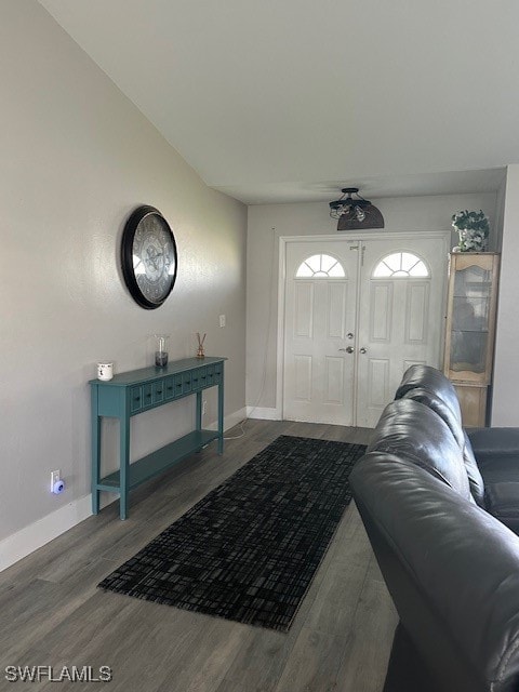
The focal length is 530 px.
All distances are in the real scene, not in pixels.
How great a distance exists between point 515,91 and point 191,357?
306cm

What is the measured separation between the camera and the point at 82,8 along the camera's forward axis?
113 inches

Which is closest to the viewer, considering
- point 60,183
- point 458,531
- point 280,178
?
point 458,531

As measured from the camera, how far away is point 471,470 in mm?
2467

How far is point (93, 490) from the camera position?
11.0 feet

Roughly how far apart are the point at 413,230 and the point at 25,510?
164 inches

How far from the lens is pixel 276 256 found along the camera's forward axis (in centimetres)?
581

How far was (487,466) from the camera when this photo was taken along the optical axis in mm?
3008

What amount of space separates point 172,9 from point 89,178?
105 centimetres

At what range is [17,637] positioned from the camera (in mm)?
2160

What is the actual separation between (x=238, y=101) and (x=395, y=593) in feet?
10.6

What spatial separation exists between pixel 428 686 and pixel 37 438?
2340mm

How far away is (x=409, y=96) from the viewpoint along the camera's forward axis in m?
3.38

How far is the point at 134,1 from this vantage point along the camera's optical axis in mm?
2783

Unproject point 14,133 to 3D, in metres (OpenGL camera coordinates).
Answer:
(-1.23, 1.07, -2.68)

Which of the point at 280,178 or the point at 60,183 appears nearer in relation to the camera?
the point at 60,183

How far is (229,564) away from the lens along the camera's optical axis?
275cm

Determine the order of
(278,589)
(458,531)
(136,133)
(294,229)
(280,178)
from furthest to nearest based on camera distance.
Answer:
(294,229), (280,178), (136,133), (278,589), (458,531)

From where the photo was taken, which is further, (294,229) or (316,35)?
(294,229)

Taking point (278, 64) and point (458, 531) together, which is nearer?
point (458, 531)

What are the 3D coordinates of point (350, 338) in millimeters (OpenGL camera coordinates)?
(963, 74, -5617)

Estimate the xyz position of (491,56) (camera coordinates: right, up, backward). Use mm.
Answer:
(1313, 1637, -3018)

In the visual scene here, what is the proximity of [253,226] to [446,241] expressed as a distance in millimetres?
2019
